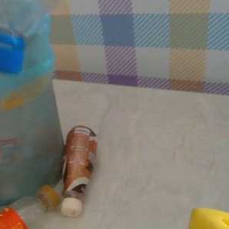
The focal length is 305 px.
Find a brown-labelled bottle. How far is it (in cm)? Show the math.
Pixel: (79, 156)
Opposite edges: (72, 216), (83, 125)
Size in the image = sqrt((83 - 72)^2 + (216 - 125)^2) = 92 px
Actual size ≈ 16.7 cm
Distance from the camera = focal length * actual size / size in the image = 305 * 16.7 / 92 = 55.4 cm
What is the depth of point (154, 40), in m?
0.761
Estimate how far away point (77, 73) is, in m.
0.930
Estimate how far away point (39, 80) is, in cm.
42.3
